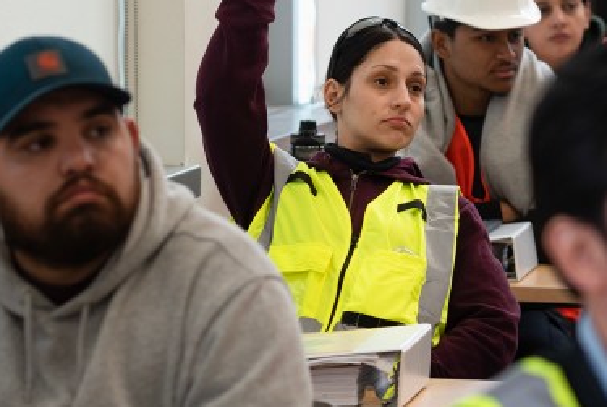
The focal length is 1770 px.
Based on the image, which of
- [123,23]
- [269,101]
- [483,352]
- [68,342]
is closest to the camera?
[68,342]

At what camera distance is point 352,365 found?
3064 millimetres

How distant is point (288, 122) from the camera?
6.34 m

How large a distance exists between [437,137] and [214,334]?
2592 millimetres

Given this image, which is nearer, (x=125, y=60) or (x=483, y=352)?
(x=483, y=352)

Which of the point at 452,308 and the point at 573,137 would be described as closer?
the point at 573,137

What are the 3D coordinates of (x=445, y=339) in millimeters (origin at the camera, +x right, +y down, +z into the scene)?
(299, 286, 3737)

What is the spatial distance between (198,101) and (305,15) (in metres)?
3.22

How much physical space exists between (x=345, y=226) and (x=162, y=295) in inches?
50.9

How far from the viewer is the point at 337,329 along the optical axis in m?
3.74

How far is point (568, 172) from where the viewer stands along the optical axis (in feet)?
5.00

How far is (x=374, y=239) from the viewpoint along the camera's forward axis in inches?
149

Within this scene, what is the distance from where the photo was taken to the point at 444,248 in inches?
149

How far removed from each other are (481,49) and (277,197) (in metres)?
1.44

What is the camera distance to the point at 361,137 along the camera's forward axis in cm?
400

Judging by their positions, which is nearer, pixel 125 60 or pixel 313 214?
pixel 313 214

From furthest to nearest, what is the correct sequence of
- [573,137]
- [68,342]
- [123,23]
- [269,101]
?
[269,101]
[123,23]
[68,342]
[573,137]

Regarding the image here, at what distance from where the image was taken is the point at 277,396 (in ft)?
8.00

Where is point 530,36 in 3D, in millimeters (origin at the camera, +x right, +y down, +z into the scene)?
(818, -602, 6436)

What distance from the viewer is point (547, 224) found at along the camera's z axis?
1558 mm

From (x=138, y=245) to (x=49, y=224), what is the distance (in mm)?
135

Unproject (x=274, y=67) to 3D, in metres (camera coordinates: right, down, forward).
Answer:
(-0.12, -0.55, 7.11)

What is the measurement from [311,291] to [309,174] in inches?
10.7
